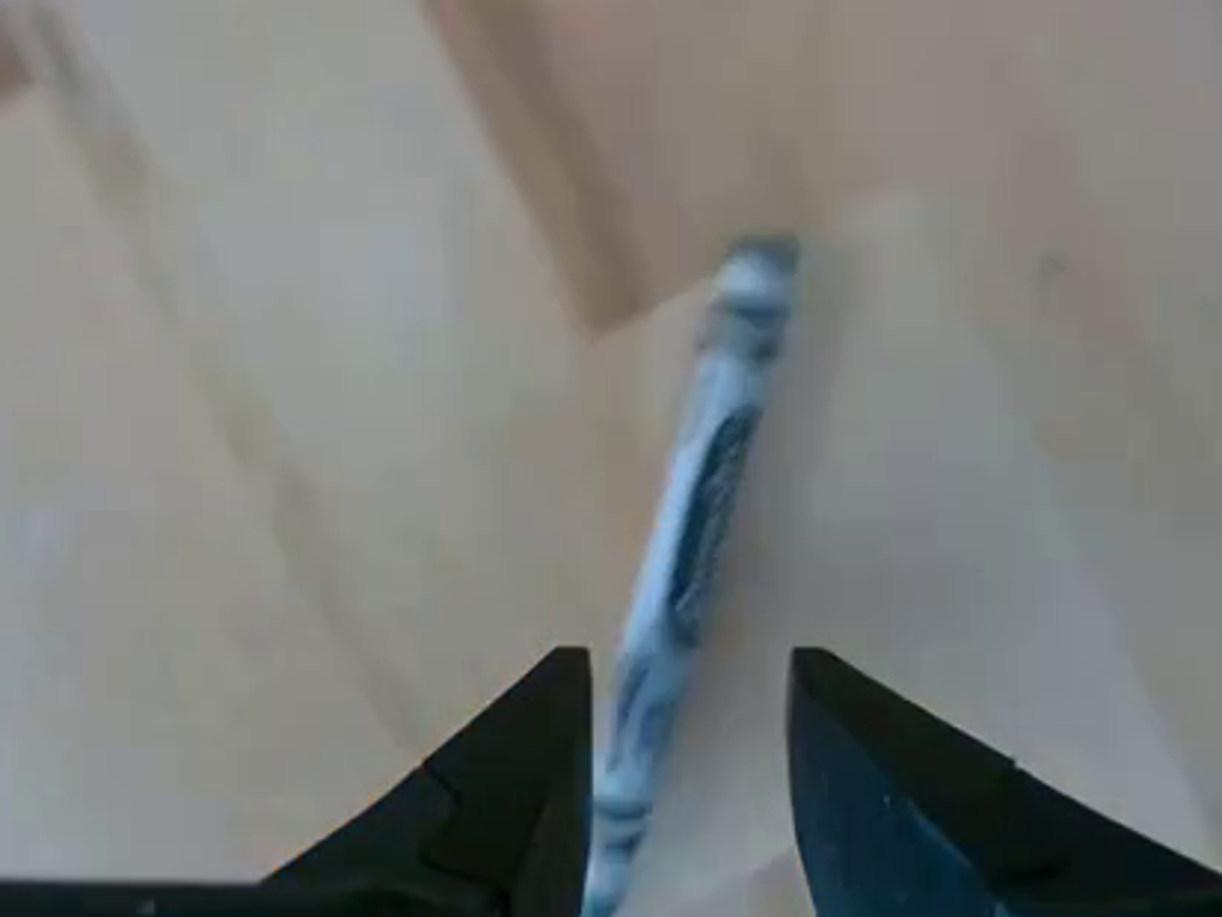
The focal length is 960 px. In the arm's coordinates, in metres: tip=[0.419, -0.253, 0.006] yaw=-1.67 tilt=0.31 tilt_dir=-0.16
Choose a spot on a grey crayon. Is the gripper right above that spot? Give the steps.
Grey crayon: at (683, 553)
Going straight down, the gripper lands at: (689, 678)
Gap right in the picture ≈ -0.001 m
Gap up in the picture ≈ 0.016 m
Picture right, in the arm's axes = (cos(yaw), sin(yaw)) = (cos(-1.67), sin(-1.67)) = (-0.099, -0.995)
Picture up, in the arm's axes = (-sin(yaw), cos(yaw)) = (0.995, -0.099)
Move = gap right × picture right + gap up × picture up = -0.001 × (-0.099, -0.995) + 0.016 × (0.995, -0.099) = (0.016, -0.001) m
Goal = tip + move = (0.419, -0.253) + (0.016, -0.001) = (0.435, -0.254) m
Distance to move = √(0.016² + (-0.001)²) = 0.016 m
Lined up (within 0.02 m)? 0.016 < 0.02, so yes
